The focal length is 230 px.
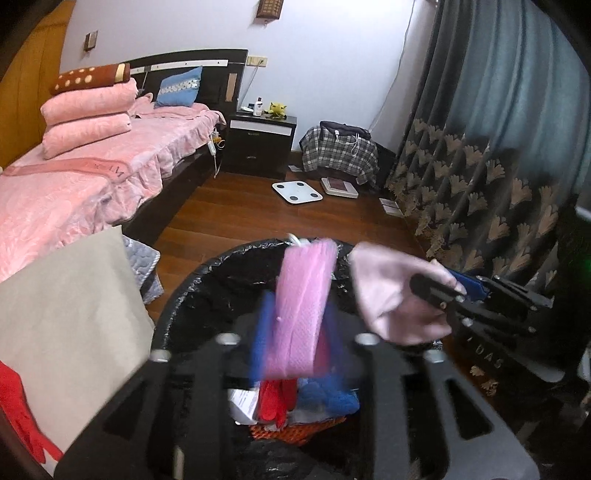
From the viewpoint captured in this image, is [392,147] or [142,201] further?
[392,147]

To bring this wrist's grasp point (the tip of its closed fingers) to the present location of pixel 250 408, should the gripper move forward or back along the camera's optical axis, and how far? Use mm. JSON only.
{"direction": "forward", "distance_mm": 89}

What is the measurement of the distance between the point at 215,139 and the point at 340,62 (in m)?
1.227

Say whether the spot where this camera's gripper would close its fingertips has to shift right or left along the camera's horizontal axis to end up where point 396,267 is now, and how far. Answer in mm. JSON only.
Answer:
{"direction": "right", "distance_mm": 77}

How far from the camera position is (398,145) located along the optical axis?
1.847 metres

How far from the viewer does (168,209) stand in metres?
1.033

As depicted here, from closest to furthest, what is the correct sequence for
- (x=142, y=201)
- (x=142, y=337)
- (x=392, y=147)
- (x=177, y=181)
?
1. (x=142, y=337)
2. (x=142, y=201)
3. (x=177, y=181)
4. (x=392, y=147)

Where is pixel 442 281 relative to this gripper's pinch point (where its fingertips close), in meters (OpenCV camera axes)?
(0.114, -0.004, 0.020)

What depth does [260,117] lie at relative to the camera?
57.90 inches

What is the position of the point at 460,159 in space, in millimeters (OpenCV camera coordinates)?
(944, -486, 1008)

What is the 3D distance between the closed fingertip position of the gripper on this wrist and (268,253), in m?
0.197

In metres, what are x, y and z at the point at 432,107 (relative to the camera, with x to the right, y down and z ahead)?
(0.965, -0.966, 1.198)

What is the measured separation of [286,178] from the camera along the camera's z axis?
5.871ft

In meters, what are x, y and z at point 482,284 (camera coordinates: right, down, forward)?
(0.152, 0.034, 0.139)

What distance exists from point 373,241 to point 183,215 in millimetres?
1145

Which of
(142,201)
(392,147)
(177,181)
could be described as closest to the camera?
(142,201)

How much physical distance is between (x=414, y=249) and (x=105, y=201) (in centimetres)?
166.7

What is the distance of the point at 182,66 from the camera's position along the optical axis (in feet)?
4.416

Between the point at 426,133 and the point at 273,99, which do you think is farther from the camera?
the point at 273,99

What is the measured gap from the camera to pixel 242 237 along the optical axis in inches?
45.05

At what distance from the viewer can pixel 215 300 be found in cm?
27.6

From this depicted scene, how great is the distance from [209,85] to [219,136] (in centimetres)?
53.4

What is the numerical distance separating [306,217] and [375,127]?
1157mm

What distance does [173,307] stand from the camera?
0.218 m

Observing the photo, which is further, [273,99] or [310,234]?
[273,99]

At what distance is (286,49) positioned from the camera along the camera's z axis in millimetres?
1380

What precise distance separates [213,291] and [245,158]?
1.553 m
